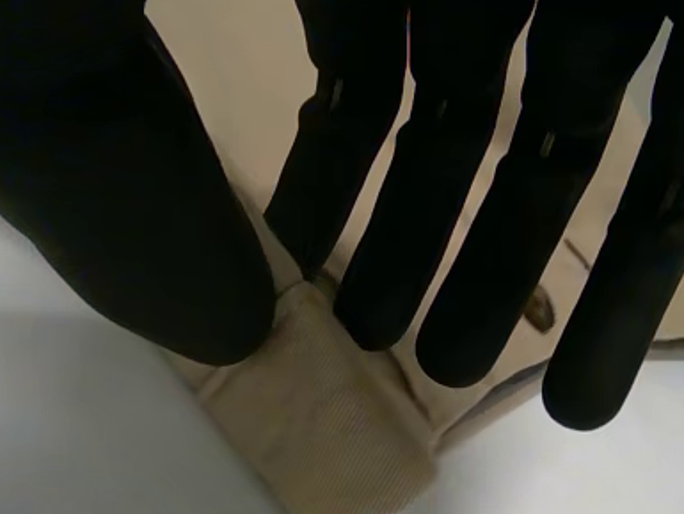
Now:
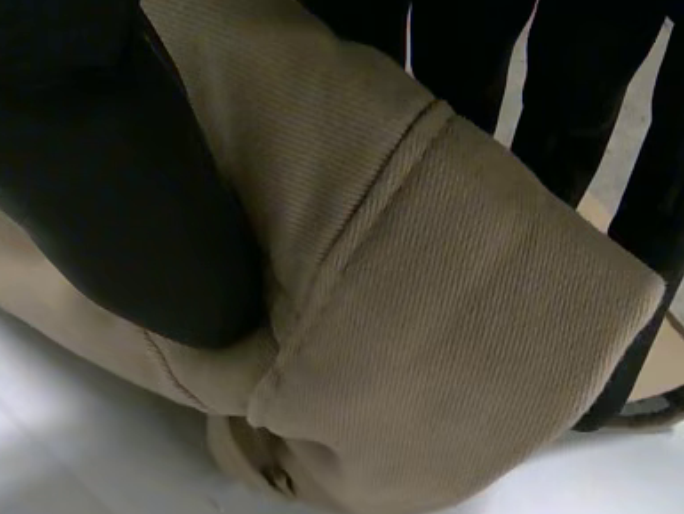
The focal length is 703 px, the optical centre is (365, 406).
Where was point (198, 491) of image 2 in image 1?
hidden
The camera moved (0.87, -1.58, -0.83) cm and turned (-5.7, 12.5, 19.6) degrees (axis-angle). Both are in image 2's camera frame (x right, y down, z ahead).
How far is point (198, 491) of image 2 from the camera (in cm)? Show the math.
Match in image 1: hidden, so can't triangulate
Depth by eye ~ 16.6 cm
